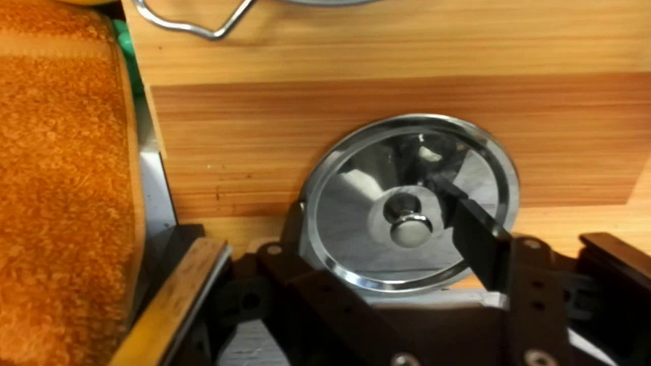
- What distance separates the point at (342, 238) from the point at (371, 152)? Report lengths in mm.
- approx. 45 millimetres
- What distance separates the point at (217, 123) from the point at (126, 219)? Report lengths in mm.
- approx. 51 millimetres
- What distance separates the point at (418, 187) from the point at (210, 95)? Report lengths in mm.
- approx. 95 millimetres
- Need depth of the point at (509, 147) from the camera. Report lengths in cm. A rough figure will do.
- approx. 16 centimetres
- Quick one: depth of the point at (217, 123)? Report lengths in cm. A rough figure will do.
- approx. 15 centimetres
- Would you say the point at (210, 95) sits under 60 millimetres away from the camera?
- no
